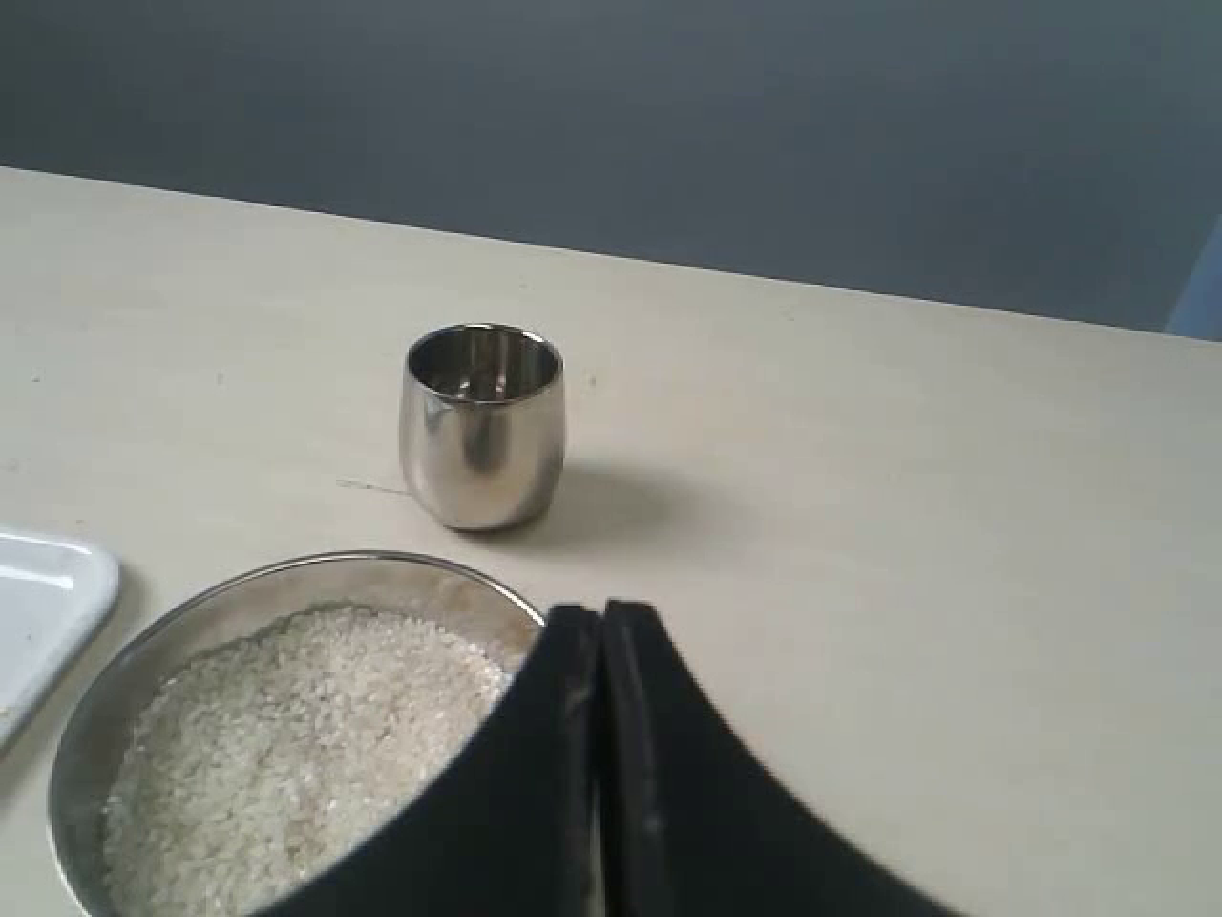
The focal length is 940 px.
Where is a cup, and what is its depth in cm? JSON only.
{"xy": [482, 423], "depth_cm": 37.7}
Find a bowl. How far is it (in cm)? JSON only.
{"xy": [113, 705], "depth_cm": 26.4}
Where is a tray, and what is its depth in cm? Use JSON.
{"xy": [44, 593], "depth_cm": 36.9}
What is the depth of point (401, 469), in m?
0.455
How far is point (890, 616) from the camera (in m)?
0.403
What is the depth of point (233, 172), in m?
0.926
